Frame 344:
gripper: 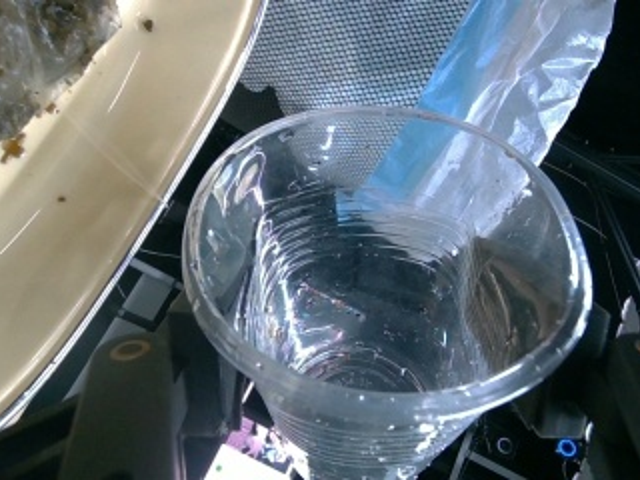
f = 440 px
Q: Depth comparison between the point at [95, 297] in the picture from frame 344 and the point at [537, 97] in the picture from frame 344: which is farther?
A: the point at [537, 97] in the picture from frame 344
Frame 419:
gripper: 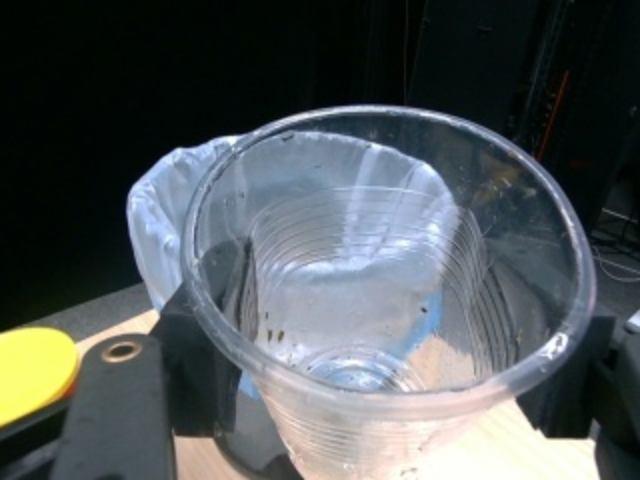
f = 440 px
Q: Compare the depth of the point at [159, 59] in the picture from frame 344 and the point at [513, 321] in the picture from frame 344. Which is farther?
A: the point at [159, 59] in the picture from frame 344
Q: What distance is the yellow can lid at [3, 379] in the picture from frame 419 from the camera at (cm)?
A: approx. 24.6cm
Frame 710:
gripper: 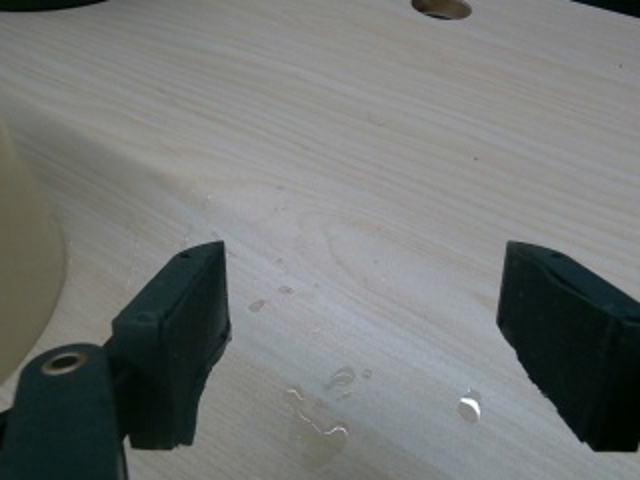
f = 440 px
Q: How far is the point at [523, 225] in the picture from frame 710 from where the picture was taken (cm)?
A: approx. 20.3cm
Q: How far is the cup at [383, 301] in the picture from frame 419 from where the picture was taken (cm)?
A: approx. 15.3cm
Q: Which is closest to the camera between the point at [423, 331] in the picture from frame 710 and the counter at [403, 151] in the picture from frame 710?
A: the point at [423, 331] in the picture from frame 710
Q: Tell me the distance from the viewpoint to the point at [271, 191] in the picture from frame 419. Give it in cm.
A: approx. 10.3cm
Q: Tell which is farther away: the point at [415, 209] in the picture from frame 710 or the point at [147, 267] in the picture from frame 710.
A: the point at [415, 209] in the picture from frame 710
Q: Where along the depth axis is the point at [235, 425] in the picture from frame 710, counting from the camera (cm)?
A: approx. 14.1cm
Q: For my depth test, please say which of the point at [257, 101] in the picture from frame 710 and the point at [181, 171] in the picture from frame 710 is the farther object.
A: the point at [257, 101] in the picture from frame 710
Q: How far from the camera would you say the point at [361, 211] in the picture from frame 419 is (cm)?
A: approx. 12.6cm
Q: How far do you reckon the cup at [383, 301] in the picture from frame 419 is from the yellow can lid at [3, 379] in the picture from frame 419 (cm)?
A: approx. 22.9cm
